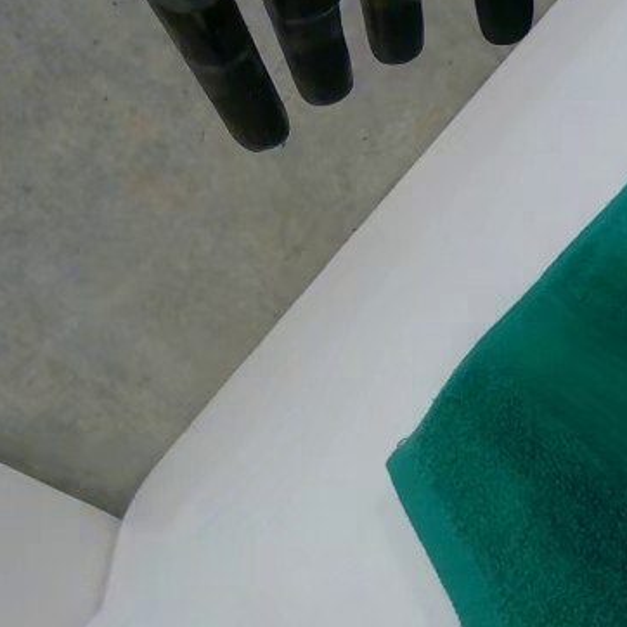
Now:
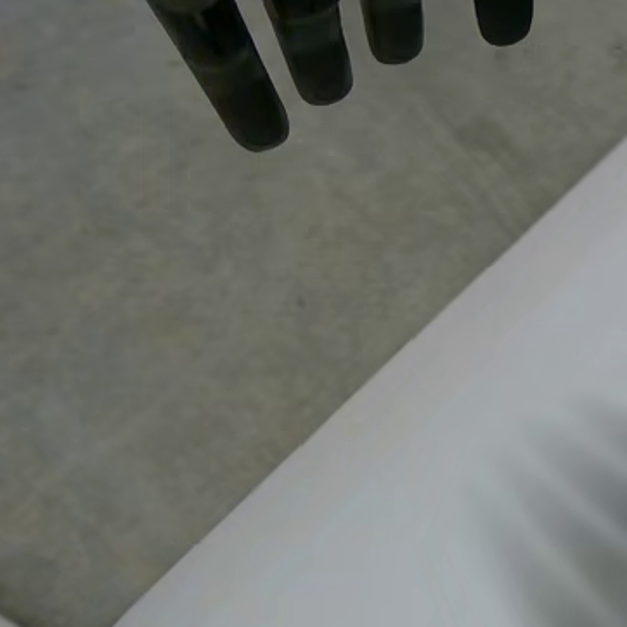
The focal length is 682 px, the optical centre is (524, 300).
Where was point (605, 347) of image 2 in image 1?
[618, 119]
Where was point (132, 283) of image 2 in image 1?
[101, 130]
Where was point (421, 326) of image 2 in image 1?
[413, 161]
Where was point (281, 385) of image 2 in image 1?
[275, 232]
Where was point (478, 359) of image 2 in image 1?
[480, 169]
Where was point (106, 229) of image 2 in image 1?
[62, 71]
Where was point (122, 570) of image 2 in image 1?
[143, 428]
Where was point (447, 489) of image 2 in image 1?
[466, 281]
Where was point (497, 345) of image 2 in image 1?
[499, 152]
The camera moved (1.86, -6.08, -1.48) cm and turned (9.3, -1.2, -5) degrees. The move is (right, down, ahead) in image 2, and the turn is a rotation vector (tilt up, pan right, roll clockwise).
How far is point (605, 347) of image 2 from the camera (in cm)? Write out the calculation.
Same point in image 1: (618, 119)
Lens distortion: small
Corrected for the turn = (618, 119) rotated by (-9.3, 1.2, 5) degrees = (640, 242)
Disparity in y = 242 − 347 = -105 px
Pixels from centre = 242 − 300 = -58 px
Depth = (focal length × move down − pixels from centre × move ahead) ÷ disparity = (682 × (-6.08) − (-58) × (-1.48)) ÷ (-105) = (-4146.56 − 85.84) ÷ (-105) = -4232.4 ÷ (-105) = 40.3 cm
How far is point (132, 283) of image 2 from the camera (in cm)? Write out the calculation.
Same point in image 1: (101, 130)
Lens distortion: small
Corrected for the turn = (101, 130) rotated by (-9.3, 1.2, 5) degrees = (144, 211)
Disparity in y = 211 − 283 = -72 px
Pixels from centre = 211 − 300 = -89 px
Depth = (focal length × move down − pixels from centre × move ahead) ÷ disparity = (682 × (-6.08) − (-89) × (-1.48)) ÷ (-72) = (-4146.56 − 131.72) ÷ (-72) = -4278.28 ÷ (-72) = 59.4 cm
